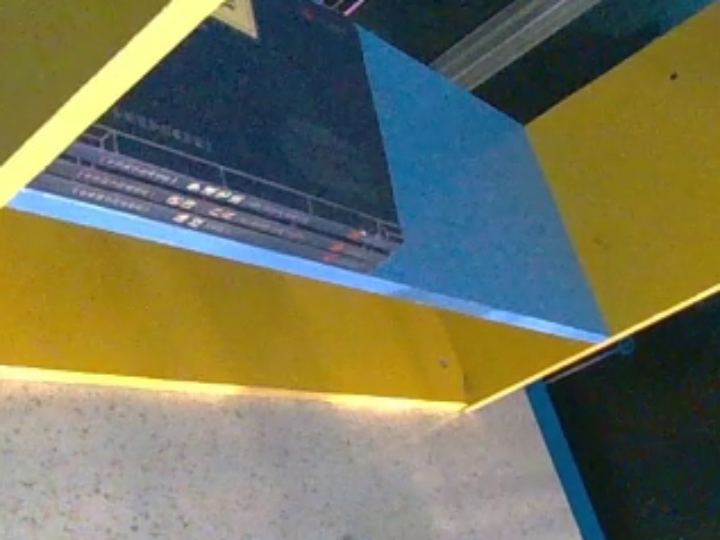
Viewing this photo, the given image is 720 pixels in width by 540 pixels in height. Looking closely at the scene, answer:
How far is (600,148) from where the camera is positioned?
703 millimetres

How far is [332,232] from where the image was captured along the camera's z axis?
1.295ft

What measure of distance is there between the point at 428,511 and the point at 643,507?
30.8 cm

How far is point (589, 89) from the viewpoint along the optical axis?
2.347 feet

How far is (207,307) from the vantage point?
544 mm

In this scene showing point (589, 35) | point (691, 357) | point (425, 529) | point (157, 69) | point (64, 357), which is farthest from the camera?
point (589, 35)

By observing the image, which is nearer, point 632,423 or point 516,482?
point 516,482

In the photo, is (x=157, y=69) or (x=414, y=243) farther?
(x=414, y=243)

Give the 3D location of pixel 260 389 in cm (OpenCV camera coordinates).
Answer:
(-6.1, 7.4, 54.8)

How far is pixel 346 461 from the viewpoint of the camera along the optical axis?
592mm

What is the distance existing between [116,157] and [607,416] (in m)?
0.68

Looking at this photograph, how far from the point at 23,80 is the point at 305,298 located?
35.6 centimetres

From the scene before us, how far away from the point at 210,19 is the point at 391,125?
0.617ft

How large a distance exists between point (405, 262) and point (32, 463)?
210mm

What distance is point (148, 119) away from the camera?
0.32 meters

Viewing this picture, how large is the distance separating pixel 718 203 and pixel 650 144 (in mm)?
74

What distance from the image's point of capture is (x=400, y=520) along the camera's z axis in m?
0.60

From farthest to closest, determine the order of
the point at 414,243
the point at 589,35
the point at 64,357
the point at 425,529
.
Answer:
the point at 589,35, the point at 425,529, the point at 414,243, the point at 64,357

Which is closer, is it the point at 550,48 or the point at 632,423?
the point at 632,423

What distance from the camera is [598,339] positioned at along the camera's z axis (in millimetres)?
660

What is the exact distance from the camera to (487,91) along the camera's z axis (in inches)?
39.16

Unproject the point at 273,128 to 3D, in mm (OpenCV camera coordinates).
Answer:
(-36, -60, 381)

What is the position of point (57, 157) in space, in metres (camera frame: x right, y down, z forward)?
(-0.097, -0.036, 0.294)
